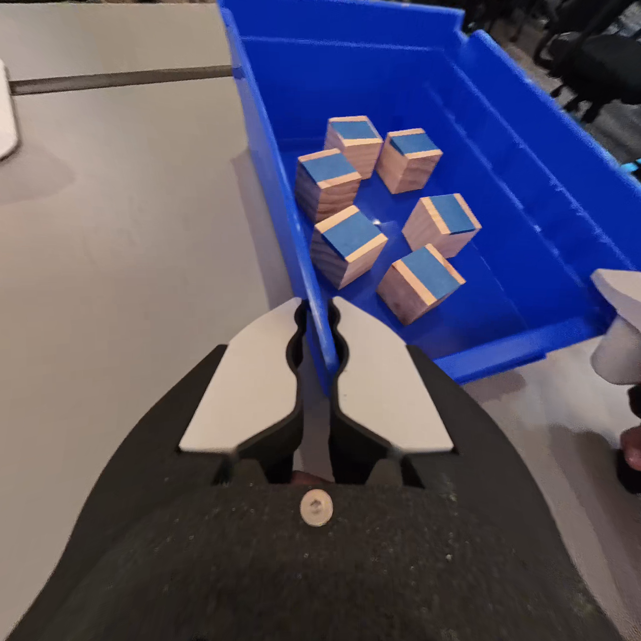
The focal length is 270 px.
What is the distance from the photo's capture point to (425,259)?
0.646ft

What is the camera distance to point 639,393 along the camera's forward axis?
153 millimetres

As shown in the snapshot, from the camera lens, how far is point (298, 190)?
237 millimetres

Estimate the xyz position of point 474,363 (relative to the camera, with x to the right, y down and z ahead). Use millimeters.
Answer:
(83, 23, 146)

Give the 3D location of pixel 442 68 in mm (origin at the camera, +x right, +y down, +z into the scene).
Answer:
(117, -241, 258)

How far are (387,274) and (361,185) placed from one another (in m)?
0.127

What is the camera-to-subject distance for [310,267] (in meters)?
0.121

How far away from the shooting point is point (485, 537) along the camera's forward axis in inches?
1.79

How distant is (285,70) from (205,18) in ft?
0.889

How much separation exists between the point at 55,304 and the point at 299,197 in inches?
7.81

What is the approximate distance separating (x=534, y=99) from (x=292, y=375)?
27.6cm

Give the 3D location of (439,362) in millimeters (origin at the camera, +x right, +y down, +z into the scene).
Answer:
(63, 22, 142)

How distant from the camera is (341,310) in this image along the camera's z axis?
0.372ft

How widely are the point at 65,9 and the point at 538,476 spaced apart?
2.231 feet

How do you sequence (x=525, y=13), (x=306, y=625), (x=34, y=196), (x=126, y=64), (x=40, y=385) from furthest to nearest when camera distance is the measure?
(x=525, y=13) > (x=126, y=64) > (x=34, y=196) > (x=40, y=385) > (x=306, y=625)

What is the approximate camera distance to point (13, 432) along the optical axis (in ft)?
0.499

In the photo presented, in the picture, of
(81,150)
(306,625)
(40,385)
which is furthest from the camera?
(81,150)

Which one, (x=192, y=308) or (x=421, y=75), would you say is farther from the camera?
(x=421, y=75)

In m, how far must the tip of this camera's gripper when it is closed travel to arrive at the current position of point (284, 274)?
0.087

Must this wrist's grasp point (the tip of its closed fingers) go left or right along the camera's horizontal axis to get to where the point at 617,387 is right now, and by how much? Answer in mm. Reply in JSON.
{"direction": "right", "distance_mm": 248}

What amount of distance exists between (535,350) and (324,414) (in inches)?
5.23

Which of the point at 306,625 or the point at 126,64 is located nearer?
the point at 306,625

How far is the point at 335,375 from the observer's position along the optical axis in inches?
4.30

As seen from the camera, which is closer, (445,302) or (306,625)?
(306,625)

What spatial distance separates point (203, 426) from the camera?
0.221ft

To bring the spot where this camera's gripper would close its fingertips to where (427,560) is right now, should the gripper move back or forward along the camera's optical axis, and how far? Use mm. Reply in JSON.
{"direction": "back", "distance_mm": 100}

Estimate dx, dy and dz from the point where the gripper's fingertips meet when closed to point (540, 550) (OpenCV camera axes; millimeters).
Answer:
(40, 50, -96)
